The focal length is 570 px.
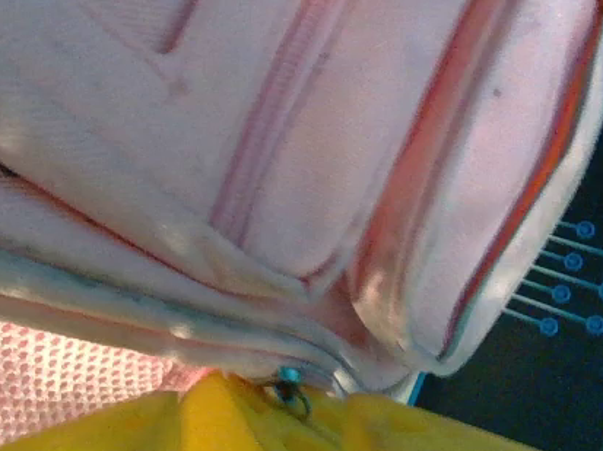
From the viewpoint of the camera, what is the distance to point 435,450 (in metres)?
0.073

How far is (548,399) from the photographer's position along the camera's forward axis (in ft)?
1.948

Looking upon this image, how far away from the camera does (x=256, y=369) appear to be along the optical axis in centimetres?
12.6

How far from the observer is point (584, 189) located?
628 millimetres

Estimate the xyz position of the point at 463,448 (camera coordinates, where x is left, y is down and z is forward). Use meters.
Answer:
(-0.020, 0.028, 0.073)

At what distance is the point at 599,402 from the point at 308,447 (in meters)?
0.555

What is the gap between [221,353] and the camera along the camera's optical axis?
0.117m

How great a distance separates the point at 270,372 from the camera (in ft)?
0.427

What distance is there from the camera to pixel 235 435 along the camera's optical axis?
0.110m

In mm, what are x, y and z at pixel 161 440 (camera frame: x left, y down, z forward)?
(19, 29, 77)

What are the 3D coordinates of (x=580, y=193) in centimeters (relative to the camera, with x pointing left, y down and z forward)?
(-29.6, -3.4, 62.8)

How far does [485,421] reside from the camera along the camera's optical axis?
2.004ft

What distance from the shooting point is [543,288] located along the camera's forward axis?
619 mm
